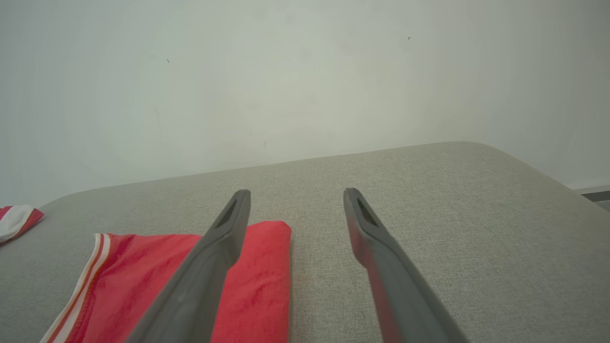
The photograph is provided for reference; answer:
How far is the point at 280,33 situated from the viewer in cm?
52.6

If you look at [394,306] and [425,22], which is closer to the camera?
[394,306]

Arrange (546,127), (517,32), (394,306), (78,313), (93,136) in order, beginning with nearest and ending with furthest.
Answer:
(394,306), (78,313), (517,32), (546,127), (93,136)

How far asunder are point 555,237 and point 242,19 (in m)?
0.65

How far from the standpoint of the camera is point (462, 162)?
0.38m

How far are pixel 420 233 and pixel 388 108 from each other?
1.388 feet

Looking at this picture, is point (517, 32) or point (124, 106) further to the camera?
point (124, 106)

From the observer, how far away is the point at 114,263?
24.2 centimetres

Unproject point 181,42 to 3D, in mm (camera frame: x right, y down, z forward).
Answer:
(-294, -345, 543)

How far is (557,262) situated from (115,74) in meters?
0.89

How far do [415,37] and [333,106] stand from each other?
0.23 m

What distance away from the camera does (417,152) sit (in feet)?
1.45

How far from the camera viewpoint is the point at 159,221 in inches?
13.81

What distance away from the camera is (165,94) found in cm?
59.9

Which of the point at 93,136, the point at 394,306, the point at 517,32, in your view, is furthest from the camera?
the point at 93,136

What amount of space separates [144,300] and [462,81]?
71.9cm

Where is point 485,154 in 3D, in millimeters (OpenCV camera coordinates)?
(312, -60, 405)

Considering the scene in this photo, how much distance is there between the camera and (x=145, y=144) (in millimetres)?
665

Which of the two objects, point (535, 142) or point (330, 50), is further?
point (535, 142)

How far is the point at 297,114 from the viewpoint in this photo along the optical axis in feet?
1.99

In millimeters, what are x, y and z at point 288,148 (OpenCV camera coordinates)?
(-49, -112, 650)

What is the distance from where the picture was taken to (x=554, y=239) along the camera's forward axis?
0.750 feet

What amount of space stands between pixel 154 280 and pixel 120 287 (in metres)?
0.04
